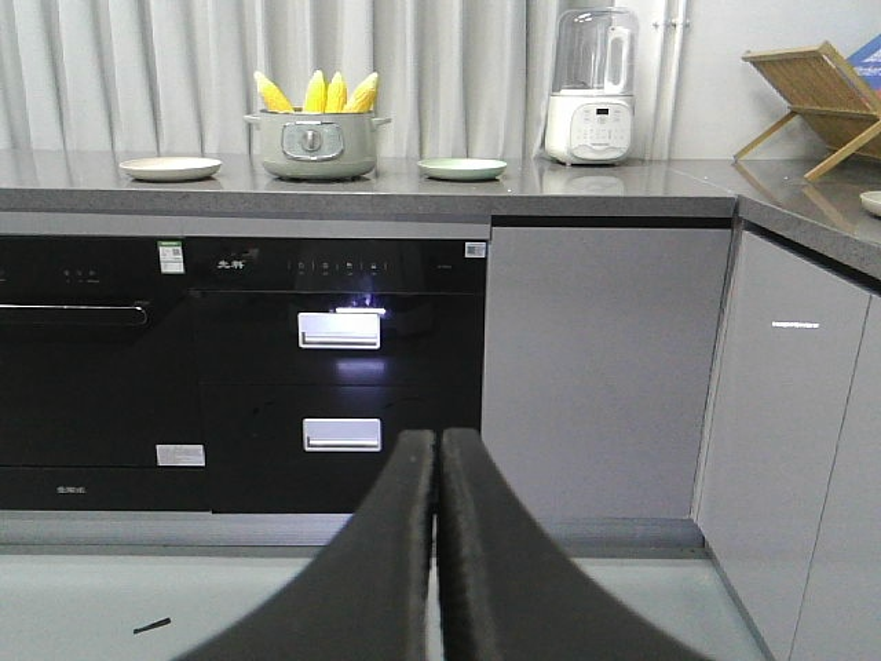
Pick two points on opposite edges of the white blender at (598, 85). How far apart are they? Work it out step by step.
Physical size ≈ 20.8 cm
Edge pixels: (554, 83), (633, 87)
Apparent size = √((633 − 554)² + (87 − 83)²) = 79 px
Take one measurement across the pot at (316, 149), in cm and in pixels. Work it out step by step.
Physical size ≈ 12.4 cm
Edge pixels: (316, 178), (318, 113)
Apparent size = √((318 − 316)² + (178 − 113)²) = 65 px
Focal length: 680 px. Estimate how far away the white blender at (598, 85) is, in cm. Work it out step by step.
Distance = focal length × physical size / apparent size = 680 × 20.8 / 79 = 179.0 cm
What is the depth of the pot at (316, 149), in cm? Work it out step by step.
Distance = focal length × physical size / apparent size = 680 × 12.4 / 65 = 129.7 cm
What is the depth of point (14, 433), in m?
1.434
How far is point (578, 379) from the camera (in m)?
1.403
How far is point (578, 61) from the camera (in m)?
1.705
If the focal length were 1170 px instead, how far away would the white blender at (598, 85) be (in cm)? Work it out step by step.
Distance = focal length × physical size / apparent size = 1170 × 20.8 / 79 = 308.1 cm
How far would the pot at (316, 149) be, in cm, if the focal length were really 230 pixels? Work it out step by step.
Distance = focal length × physical size / apparent size = 230 × 12.4 / 65 = 43.9 cm
